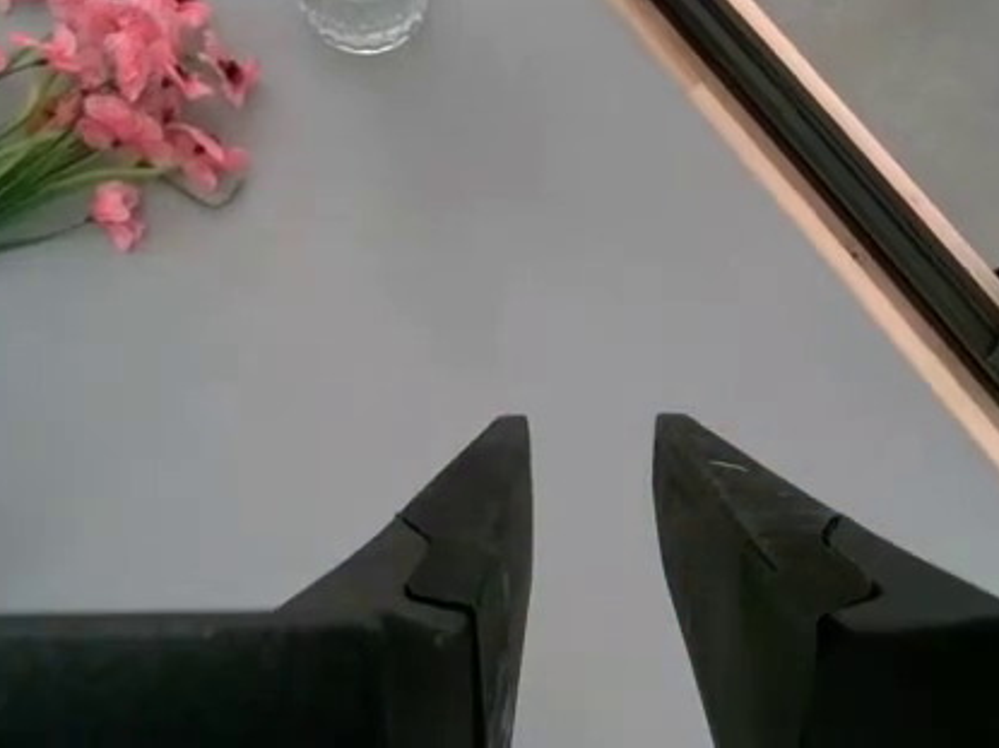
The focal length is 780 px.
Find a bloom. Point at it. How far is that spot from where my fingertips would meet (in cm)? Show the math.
Where the fingertips would meet: at (591, 451), depth ~ 10.9 cm
Bloom: at (119, 198), depth ~ 33.1 cm
Forward = object depth - fingertip depth = 33.1 - 10.9 = 22.2 cm
Right of the fingertips ~ -18.1 cm
Down from the fingertips ~ -7.0 cm
Distance = sqrt(forward**2 + right**2 + down**2) = sqrt(22.2**2 + (-18.1)**2 + (-7.0)**2) = 29.5 cm
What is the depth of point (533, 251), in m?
0.354
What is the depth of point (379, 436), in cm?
32.4
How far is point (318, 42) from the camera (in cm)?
37.8
